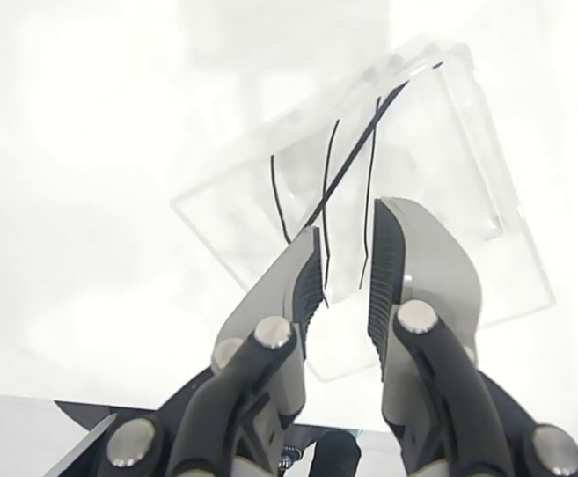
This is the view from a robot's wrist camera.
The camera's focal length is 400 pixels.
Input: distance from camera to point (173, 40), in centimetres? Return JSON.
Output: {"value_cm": 14.0}
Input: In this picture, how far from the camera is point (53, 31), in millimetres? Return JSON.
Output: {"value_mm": 144}
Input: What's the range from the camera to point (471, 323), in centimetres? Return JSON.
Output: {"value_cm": 9.1}
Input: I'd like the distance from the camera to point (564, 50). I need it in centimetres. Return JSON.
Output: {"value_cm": 11.9}
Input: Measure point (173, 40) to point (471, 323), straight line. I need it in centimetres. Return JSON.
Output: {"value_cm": 13.2}
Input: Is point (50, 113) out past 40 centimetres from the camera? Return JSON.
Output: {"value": false}
